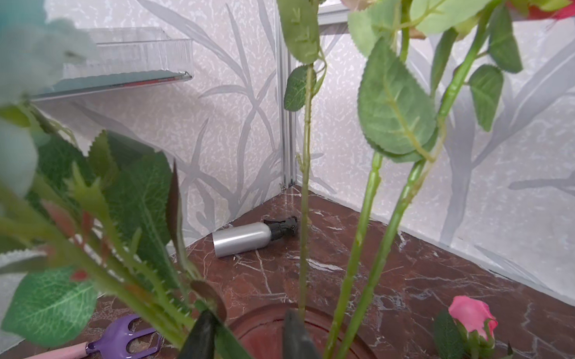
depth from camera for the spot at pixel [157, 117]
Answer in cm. 47.8 cm
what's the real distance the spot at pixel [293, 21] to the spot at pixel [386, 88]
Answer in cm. 6.7 cm
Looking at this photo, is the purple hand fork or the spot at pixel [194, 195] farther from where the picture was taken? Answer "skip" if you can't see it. the spot at pixel [194, 195]
